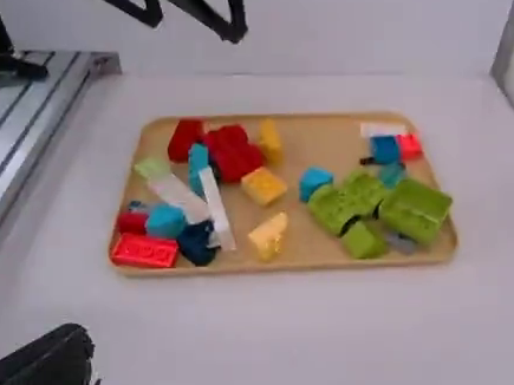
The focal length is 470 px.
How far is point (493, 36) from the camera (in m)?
0.754
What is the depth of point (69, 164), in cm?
59.3
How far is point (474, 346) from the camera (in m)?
0.433
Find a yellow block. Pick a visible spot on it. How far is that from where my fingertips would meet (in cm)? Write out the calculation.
Where the fingertips would meet: at (313, 347), depth ~ 9.5 cm
Yellow block: at (267, 236), depth ~ 47.8 cm
Forward = object depth - fingertip depth = 47.8 - 9.5 = 38.3 cm
Right of the fingertips ~ -4.4 cm
Down from the fingertips ~ 2.6 cm
Total distance = sqrt(forward**2 + right**2 + down**2) = sqrt(38.3**2 + (-4.4)**2 + 2.6**2) = 38.6 cm
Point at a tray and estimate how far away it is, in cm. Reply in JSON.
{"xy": [327, 142], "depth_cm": 64.3}
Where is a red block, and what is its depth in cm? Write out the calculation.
Position in the image: (144, 252)
Edge pixels: (114, 247), (176, 256)
Size in pixels = sqrt((176 - 114)**2 + (256 - 247)**2) = 63 px
Physical size ~ 6.8 cm
Distance = focal length * physical size / size in pixels = 470 * 6.8 / 63 = 50.7 cm
